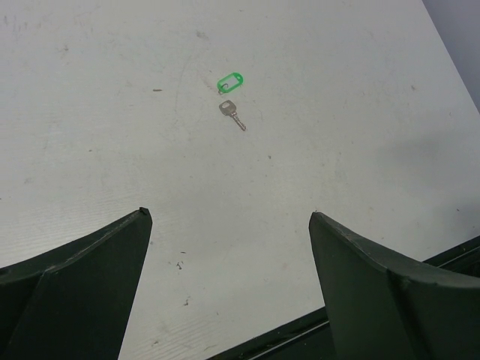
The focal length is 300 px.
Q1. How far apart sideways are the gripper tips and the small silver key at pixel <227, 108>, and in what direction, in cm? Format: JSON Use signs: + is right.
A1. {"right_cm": -1.5}

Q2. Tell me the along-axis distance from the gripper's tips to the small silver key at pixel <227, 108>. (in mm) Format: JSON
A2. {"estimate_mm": 282}

